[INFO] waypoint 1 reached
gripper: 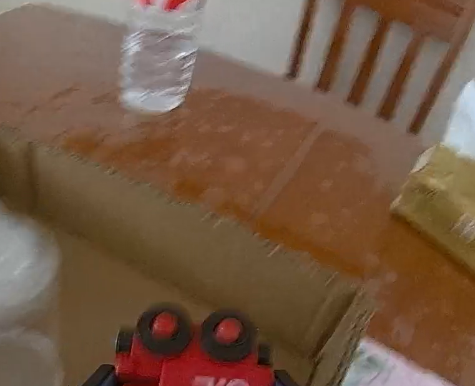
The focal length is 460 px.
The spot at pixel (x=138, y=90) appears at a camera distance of 16.7 inches.
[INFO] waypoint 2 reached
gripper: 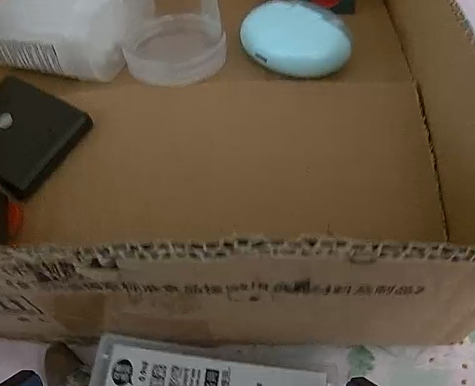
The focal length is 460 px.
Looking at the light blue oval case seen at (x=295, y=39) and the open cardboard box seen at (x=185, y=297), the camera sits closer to the open cardboard box.
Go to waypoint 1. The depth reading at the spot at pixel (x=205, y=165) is 15.3 inches.
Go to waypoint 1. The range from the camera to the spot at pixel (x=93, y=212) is 10.6 inches.
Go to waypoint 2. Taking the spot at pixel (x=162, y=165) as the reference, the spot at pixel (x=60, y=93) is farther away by 1.3 inches.
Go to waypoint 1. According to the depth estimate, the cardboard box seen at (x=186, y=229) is 9.7 inches from the camera.
